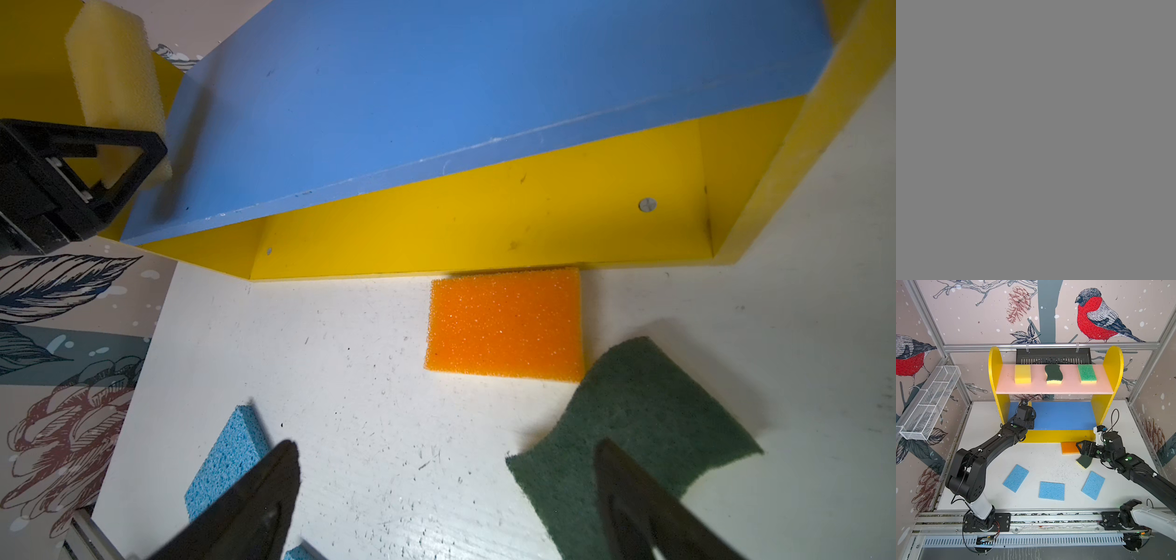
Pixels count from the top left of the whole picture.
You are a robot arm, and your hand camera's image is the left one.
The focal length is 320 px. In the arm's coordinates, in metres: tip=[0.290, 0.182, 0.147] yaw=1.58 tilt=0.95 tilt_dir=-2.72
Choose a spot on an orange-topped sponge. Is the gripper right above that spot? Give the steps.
Orange-topped sponge: pixel (505, 325)
Spot straight below the gripper: (542, 435)
Gap right in the image ≈ -0.019 m
Gap up in the image ≈ 0.065 m
Image right, in the arm's axes = (cos(yaw), sin(yaw)) = (cos(1.58), sin(1.58)) = (-0.009, 1.000)
Image up, in the arm's axes = (-sin(yaw), cos(yaw)) = (-1.000, -0.009)
Move = gap right × image right + gap up × image up = -0.019 × (-0.009, 1.000) + 0.065 × (-1.000, -0.009) = (-0.065, -0.020) m
New position = tip + move = (0.290, 0.182) + (-0.065, -0.020) = (0.225, 0.162) m
Length of the move = √((-0.065)² + (-0.020)²) = 0.068 m
Lined up (within 0.02 m)? 0.068 ≥ 0.02, so no
